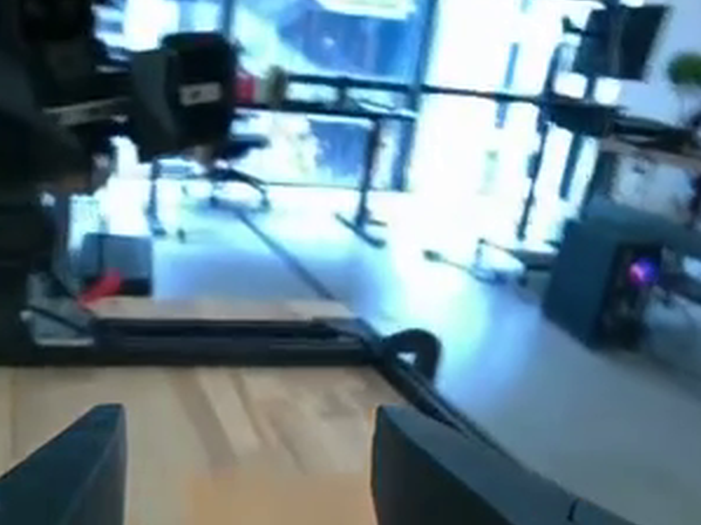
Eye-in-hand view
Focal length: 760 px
**I need to know which of the point at x=444, y=87 and the point at x=643, y=261 is farther from the camera.**
point at x=444, y=87

**Assess if the point at x=547, y=312 is at a larger distance from the camera than the point at x=373, y=209. (Y/N)**
N

**In this picture, how far from the camera is the point at x=69, y=498? [m] Just the number.**
0.07

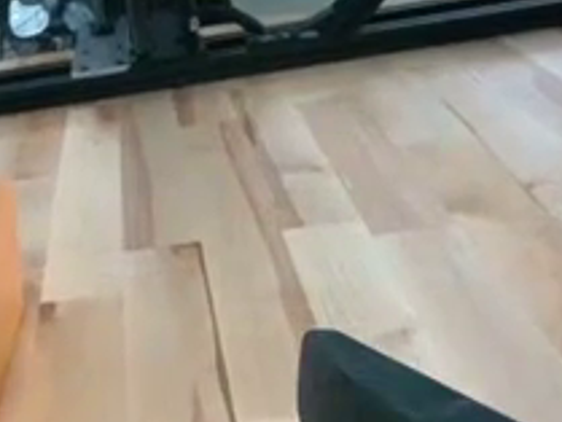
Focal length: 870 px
**I need to know which of the point at x=549, y=135 and the point at x=326, y=291 is farther from the camera.**
point at x=549, y=135

**Assess if the point at x=426, y=9 is at a larger distance from the camera than the point at x=321, y=205. (Y/N)**
Y

**In this picture, how far from the camera is the point at x=47, y=232? [m] Just the number.**
0.39

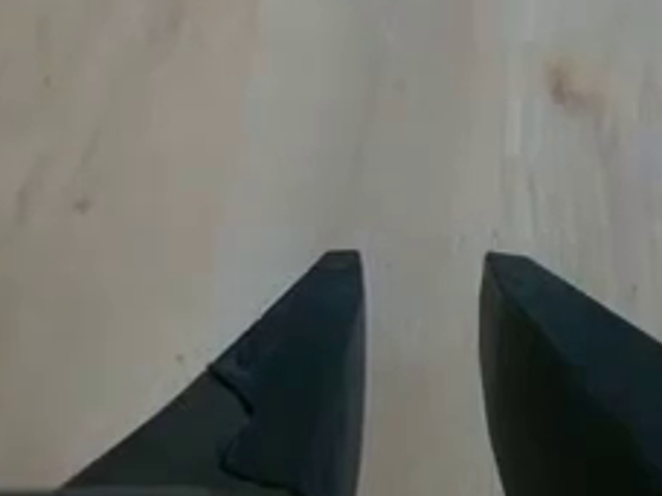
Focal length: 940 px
**Assess if the point at x=521, y=47 is at a larger distance from the camera than the point at x=283, y=427. (Y/N)**
Y

**In this picture, how far from the camera is the point at x=262, y=30? [m] Just the number.**
0.16

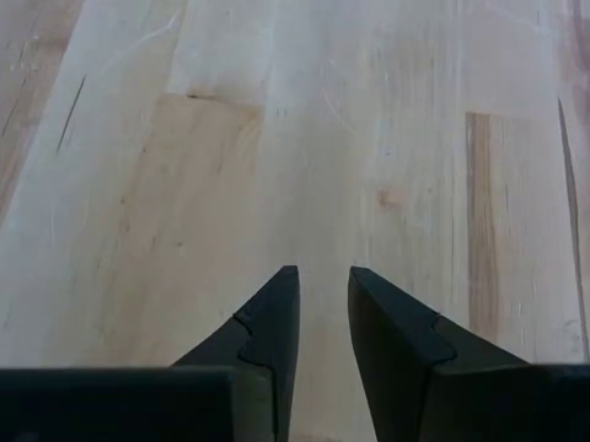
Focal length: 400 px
**Assess if the point at x=475, y=356 is at a larger distance from the camera than the point at x=283, y=68. (Y/N)**
N

**In this picture, how far from the camera is the point at x=416, y=352? [m] Just the number.**
0.07

